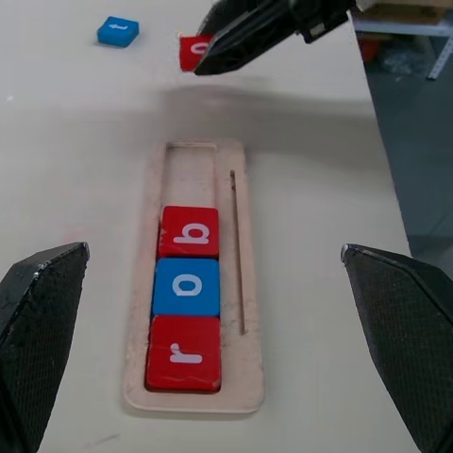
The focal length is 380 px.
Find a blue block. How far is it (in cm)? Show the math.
Position in the image: (187, 282)
Opposite edges: (154, 286), (219, 286)
Apparent size = 219 - 154 = 65 px
Real size ~ 3.1 cm
Depth = focal length * real size / apparent size = 380 * 3.1 / 65 = 18.1 cm
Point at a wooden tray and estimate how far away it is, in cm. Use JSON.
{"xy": [195, 172], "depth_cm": 23.2}
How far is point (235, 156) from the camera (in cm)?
23.8
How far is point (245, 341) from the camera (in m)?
0.165
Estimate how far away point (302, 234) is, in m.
0.206
